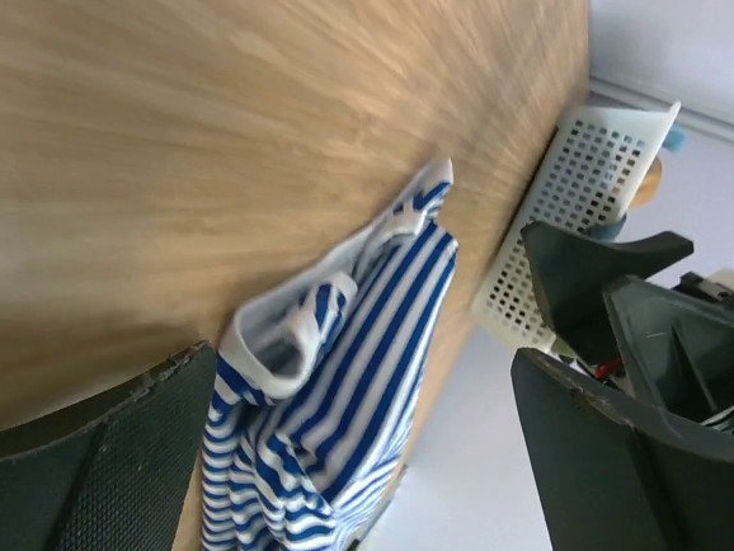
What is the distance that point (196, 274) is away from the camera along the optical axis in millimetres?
138

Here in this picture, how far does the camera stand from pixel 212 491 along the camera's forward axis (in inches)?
7.36

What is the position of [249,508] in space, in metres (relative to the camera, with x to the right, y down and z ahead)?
(-0.045, 0.089, 0.190)

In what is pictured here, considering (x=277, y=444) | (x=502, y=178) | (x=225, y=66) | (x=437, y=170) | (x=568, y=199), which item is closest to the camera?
(x=225, y=66)

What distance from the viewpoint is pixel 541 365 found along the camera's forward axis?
12.2 cm

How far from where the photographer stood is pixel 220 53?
0.361 feet

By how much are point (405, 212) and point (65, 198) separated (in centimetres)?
15.4

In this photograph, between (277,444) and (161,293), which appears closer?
(161,293)

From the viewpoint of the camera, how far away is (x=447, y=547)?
926mm

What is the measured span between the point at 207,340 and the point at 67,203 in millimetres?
59

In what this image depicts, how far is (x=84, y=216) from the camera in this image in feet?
0.327

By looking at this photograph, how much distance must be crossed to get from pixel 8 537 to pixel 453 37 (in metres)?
0.218

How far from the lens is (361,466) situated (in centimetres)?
16.2

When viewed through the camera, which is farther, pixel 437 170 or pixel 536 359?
pixel 437 170

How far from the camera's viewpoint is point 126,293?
0.390 ft

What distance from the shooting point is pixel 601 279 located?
29.5 centimetres

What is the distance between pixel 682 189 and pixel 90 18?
2.637 feet

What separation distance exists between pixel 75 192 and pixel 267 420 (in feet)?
0.328

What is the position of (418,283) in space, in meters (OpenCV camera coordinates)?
(0.022, 0.004, 0.209)

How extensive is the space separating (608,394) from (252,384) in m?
0.103

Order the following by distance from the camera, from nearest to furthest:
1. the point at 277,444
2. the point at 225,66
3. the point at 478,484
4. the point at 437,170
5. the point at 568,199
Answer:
1. the point at 225,66
2. the point at 277,444
3. the point at 437,170
4. the point at 568,199
5. the point at 478,484

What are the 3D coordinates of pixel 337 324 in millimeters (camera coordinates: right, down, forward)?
(-11, 18, 181)
